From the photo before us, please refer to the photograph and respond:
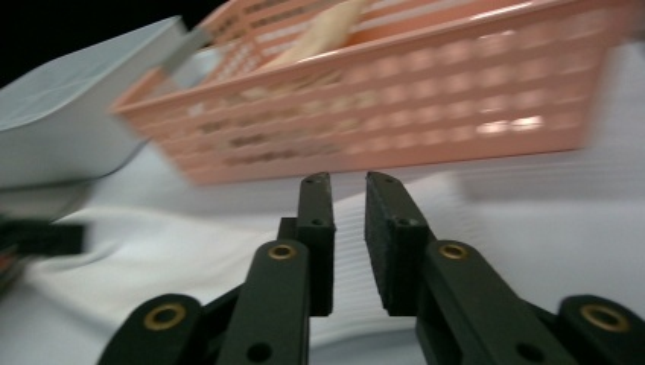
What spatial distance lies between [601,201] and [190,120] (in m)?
0.225

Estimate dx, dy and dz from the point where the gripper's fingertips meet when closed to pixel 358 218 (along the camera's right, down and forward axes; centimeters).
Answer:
(1.2, 1.1, 7.0)

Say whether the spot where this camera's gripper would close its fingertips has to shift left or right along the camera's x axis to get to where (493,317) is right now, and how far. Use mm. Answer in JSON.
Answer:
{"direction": "right", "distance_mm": 18}

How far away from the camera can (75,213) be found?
0.297 m

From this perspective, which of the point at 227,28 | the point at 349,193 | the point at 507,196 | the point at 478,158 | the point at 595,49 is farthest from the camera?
the point at 227,28

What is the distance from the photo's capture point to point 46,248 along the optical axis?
217 millimetres

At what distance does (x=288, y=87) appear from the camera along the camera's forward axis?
176 millimetres

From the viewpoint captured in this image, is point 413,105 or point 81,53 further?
point 81,53

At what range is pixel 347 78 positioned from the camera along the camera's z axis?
16.5 cm

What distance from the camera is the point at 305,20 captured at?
1.128ft

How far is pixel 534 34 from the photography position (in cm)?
13.1

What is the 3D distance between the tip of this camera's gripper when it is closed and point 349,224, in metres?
0.071

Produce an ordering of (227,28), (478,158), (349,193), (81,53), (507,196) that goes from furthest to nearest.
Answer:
(81,53) > (227,28) > (349,193) > (478,158) > (507,196)

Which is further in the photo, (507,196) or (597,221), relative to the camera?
(507,196)

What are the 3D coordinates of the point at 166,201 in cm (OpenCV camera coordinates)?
(-12.8, 1.5, 27.3)

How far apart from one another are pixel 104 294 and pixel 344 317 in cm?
16.8

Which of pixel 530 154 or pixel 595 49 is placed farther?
pixel 530 154

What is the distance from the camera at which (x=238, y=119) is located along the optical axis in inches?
7.96

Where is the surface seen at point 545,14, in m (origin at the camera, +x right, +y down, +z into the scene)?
(0.085, -0.064, 0.124)

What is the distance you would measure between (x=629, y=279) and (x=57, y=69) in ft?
2.409

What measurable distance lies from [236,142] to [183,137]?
1.56 inches

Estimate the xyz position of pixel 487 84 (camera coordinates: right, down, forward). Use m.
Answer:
(0.077, -0.046, 0.152)

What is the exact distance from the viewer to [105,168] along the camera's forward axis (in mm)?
336

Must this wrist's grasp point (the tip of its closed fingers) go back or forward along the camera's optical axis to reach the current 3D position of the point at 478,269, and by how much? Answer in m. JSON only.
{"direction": "back", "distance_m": 0.048}

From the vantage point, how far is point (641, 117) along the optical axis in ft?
0.563

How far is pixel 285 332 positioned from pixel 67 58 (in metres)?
0.678

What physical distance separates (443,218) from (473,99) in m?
0.060
